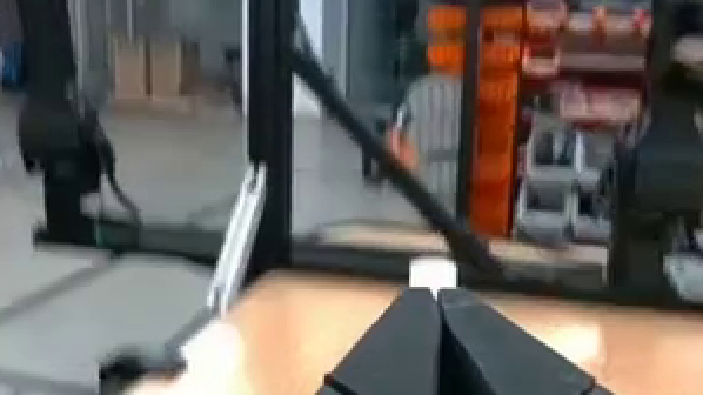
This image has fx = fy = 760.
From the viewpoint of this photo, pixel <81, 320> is 280.0 cm away.
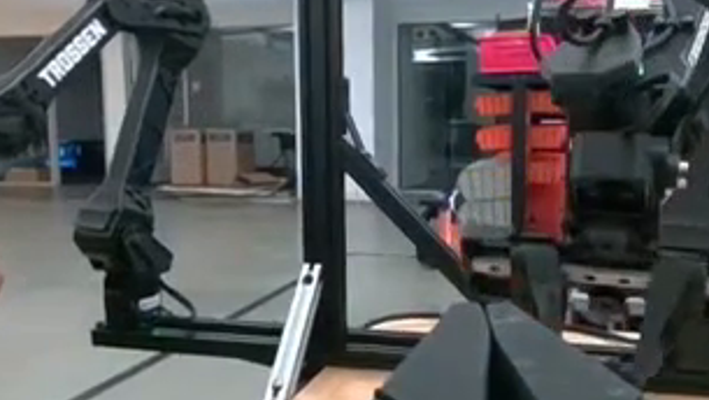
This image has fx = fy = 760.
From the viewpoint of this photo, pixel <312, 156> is 74.5 cm away.
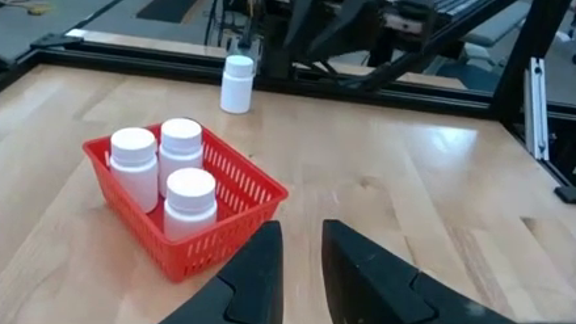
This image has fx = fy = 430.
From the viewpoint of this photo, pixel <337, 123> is 60.1 cm away.
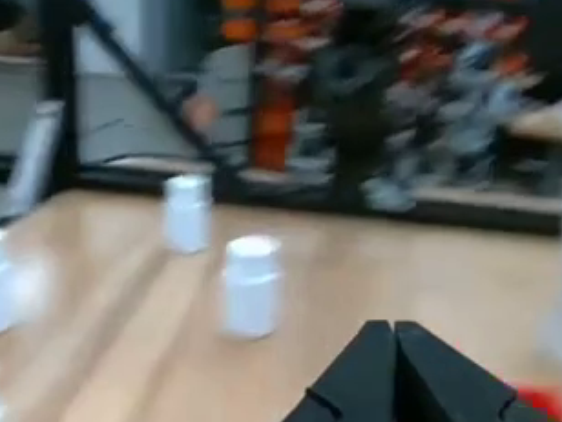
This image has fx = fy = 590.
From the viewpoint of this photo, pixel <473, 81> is 211.0 cm away.
